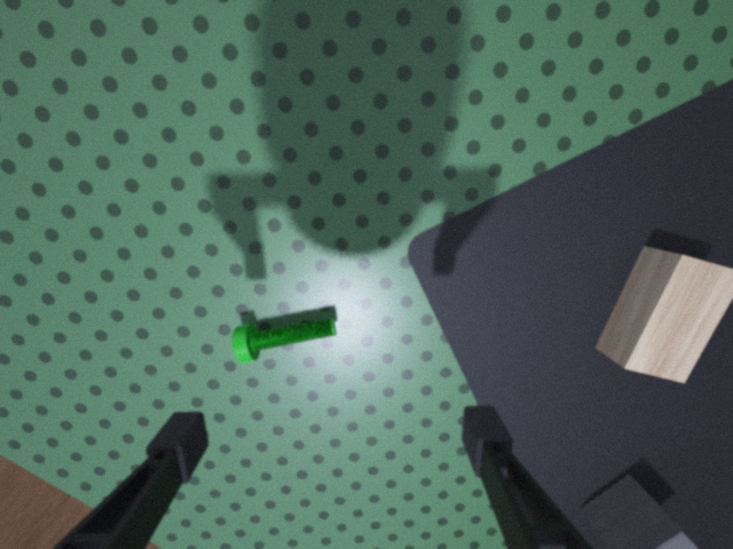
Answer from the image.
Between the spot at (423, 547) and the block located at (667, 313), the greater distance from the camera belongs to the spot at (423, 547).
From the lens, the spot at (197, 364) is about 18.9 cm away.
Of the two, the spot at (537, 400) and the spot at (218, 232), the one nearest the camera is the spot at (218, 232).
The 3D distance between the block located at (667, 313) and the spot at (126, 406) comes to 28.6 cm.
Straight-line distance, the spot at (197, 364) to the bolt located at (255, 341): 4.4 cm.
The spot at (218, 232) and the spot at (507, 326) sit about 15.9 cm from each other.
